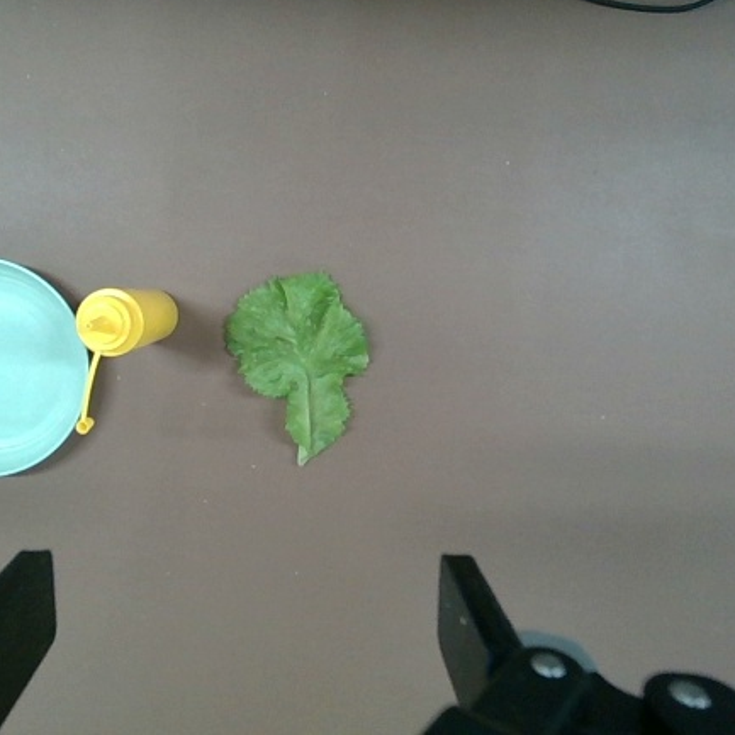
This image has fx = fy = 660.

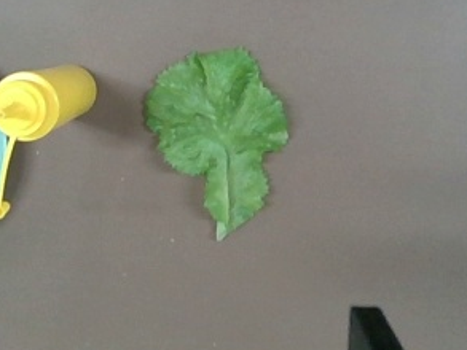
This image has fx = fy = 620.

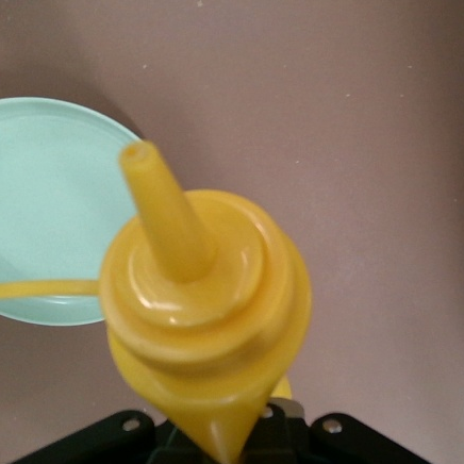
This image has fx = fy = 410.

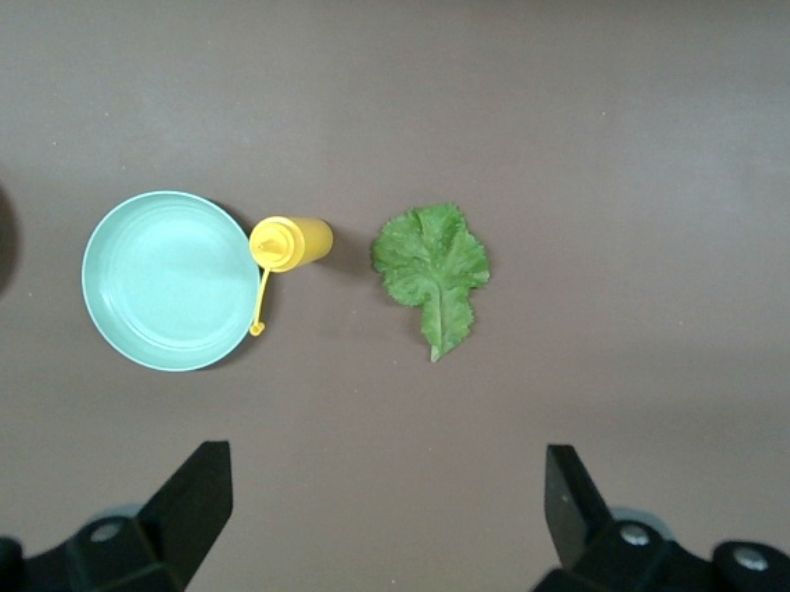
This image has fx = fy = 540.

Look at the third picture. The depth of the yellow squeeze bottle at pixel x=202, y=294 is 3.4 inches.
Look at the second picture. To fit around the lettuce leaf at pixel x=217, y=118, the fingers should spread 4.4 inches.
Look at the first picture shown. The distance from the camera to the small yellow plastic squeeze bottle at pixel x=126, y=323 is 17.5 inches.
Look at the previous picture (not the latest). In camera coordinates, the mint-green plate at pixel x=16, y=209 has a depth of 13.2 inches.
